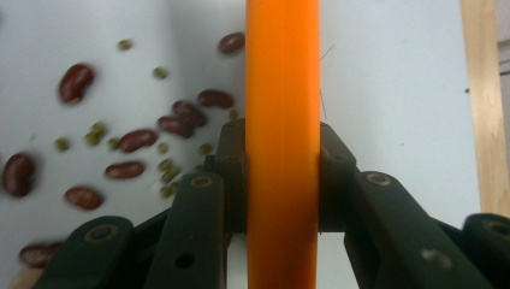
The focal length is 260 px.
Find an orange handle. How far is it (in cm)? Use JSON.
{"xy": [282, 21], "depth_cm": 6.5}
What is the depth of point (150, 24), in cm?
11.4
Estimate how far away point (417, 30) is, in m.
0.195
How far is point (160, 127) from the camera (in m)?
0.117
